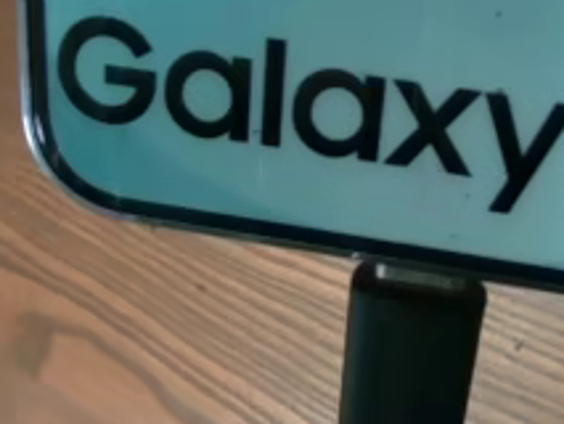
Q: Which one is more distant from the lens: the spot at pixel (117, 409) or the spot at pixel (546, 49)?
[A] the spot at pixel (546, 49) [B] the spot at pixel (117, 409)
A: [B] the spot at pixel (117, 409)
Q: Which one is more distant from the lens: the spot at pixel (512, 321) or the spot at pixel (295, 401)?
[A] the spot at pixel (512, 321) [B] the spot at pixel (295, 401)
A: [B] the spot at pixel (295, 401)
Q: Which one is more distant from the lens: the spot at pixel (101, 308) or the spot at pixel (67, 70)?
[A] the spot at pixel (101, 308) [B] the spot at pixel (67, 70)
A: [A] the spot at pixel (101, 308)
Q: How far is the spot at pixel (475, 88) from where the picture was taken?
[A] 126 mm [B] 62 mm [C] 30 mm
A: [B] 62 mm
